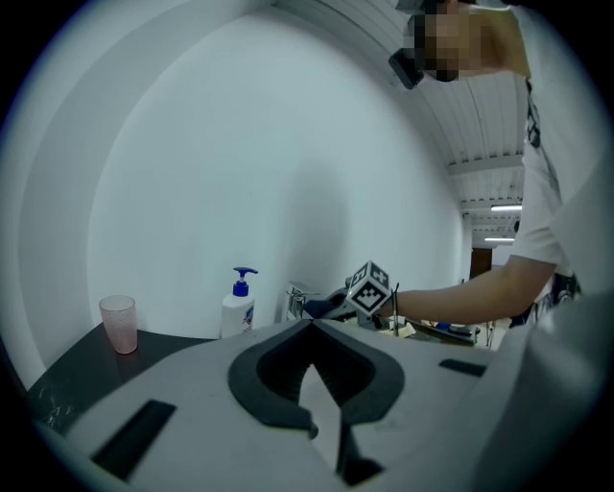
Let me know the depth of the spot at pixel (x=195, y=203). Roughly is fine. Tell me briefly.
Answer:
The camera is 0.28 m from the spot at pixel (x=195, y=203).
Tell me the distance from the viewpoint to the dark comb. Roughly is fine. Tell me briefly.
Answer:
I don't see the dark comb anywhere in the frame.
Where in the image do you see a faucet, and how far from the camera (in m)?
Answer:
(x=293, y=303), 0.33 m
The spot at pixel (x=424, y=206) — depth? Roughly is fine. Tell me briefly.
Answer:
About 0.91 m.
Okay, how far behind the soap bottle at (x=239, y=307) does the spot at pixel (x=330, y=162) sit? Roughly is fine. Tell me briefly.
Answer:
0.23 m, approximately.
